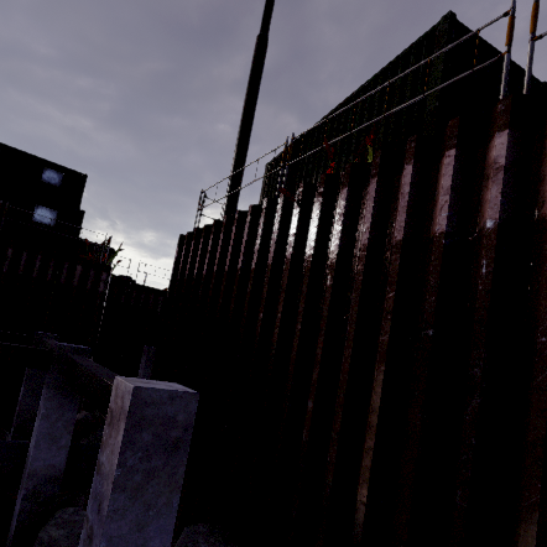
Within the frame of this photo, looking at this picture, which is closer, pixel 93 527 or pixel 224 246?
pixel 93 527

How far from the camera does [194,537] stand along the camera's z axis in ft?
16.8

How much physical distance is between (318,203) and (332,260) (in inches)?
40.6

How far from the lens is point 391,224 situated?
15.9 ft

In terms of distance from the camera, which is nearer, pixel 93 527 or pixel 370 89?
pixel 93 527

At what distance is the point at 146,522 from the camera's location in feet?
10.1

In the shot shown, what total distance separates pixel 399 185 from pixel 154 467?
407 cm

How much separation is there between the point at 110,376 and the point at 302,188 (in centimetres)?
391

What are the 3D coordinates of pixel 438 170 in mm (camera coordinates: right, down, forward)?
(1801, -1113, 4525)

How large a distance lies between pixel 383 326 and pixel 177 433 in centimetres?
242

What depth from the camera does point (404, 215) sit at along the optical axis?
4.54 m

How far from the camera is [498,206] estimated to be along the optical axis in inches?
146

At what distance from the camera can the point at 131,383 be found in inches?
130

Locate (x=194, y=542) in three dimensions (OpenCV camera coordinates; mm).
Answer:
(-1067, 3666, 5044)

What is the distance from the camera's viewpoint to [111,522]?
2935mm

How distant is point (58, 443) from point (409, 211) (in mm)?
7191

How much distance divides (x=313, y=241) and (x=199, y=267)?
393 centimetres

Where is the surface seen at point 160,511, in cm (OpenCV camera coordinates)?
(-96, 202, 316)

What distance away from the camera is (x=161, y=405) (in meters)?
3.25

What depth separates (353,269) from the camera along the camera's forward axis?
5160 mm
